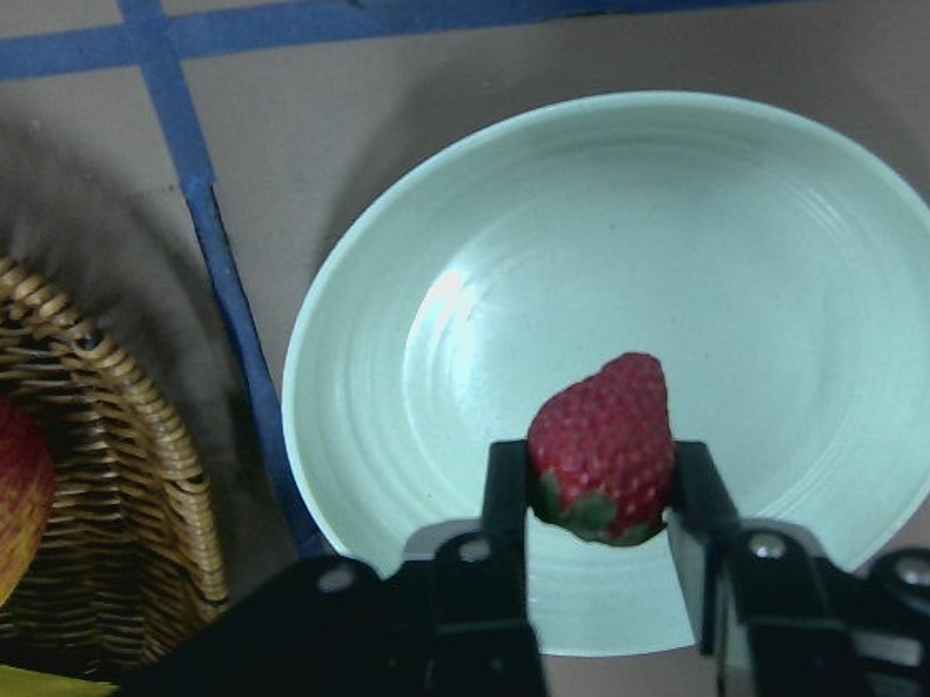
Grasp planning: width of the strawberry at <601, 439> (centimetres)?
2.7 cm

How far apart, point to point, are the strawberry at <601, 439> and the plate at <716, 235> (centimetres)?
9.2 cm

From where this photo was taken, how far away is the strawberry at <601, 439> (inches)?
5.6 in

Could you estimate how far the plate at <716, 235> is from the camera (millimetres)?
214 mm

